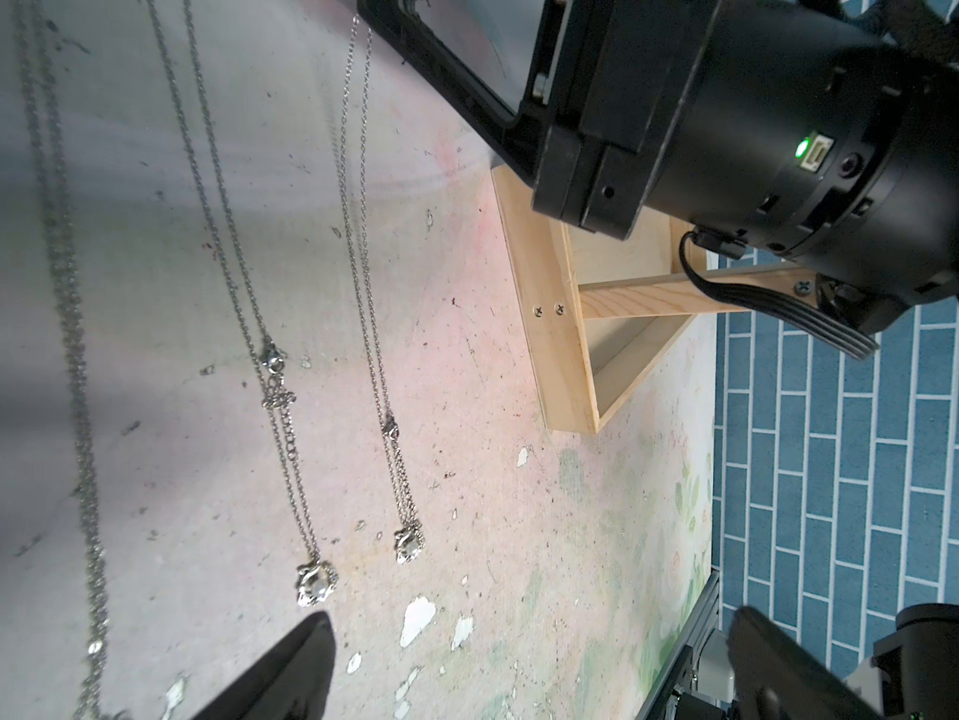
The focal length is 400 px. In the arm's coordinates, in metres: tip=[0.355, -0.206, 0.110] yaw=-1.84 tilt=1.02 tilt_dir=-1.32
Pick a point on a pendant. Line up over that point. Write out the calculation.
Pendant: at (314, 576)
Spot straight below the gripper: (318, 525)
Offset right in the picture ≈ -0.001 m
Offset up in the picture ≈ -0.018 m
Picture right, in the arm's axes = (cos(yaw), sin(yaw)) = (cos(-1.84), sin(-1.84)) = (-0.266, -0.964)
Picture up, in the arm's axes = (-sin(yaw), cos(yaw)) = (0.964, -0.266)
Move = offset right × picture right + offset up × picture up = -0.001 × (-0.266, -0.964) + (-0.018) × (0.964, -0.266) = (-0.017, 0.006) m
Target = tip + move = (0.355, -0.206) + (-0.017, 0.006) = (0.338, -0.200) m
Length of the move = √((-0.017)² + 0.006²) = 0.018 m
Lined up before moving (within 0.02 m)? 0.018 < 0.02, so yes
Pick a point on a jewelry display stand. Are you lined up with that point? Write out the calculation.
Jewelry display stand: at (611, 301)
Spot straight below the gripper: (318, 525)
Offset right in the picture ≈ 0.128 m
Offset up in the picture ≈ 0.089 m
Picture right, in the arm's axes = (cos(yaw), sin(yaw)) = (cos(-1.84), sin(-1.84)) = (-0.266, -0.964)
Picture up, in the arm's axes = (-sin(yaw), cos(yaw)) = (0.964, -0.266)
Move = offset right × picture right + offset up × picture up = 0.128 × (-0.266, -0.964) + 0.089 × (0.964, -0.266) = (0.052, -0.147) m
Target = tip + move = (0.355, -0.206) + (0.052, -0.147) = (0.407, -0.353) m
Length of the move = √(0.052² + (-0.147)²) = 0.156 m
Lined up (within 0.02 m)? 0.156 ≥ 0.02, so no
